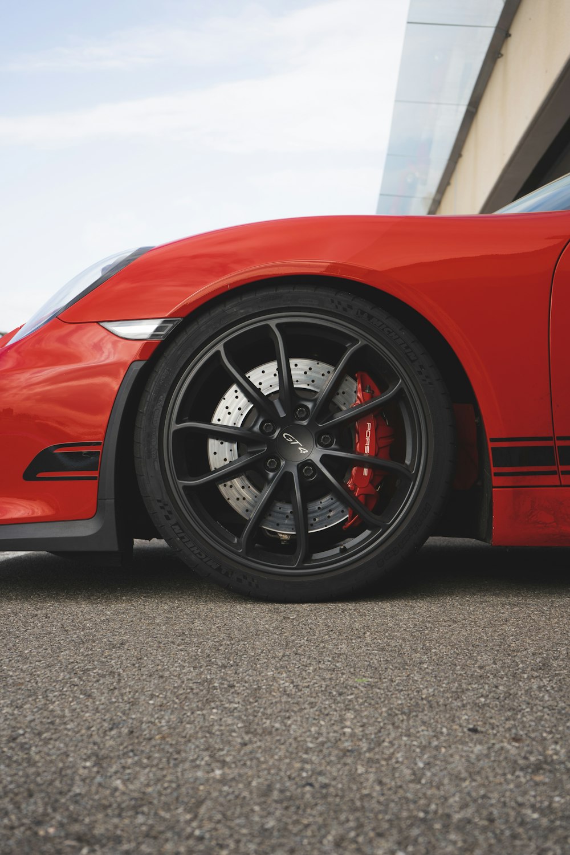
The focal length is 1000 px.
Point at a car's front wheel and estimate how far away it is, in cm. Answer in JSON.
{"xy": [294, 443], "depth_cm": 210.3}
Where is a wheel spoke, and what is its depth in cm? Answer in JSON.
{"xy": [299, 519], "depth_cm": 207.9}
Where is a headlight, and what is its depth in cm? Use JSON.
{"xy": [78, 287], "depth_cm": 223.2}
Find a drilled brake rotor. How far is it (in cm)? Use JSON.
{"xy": [245, 415], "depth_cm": 215.5}
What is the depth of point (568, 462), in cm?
206.5
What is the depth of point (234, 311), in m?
2.12
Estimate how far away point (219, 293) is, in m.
2.13
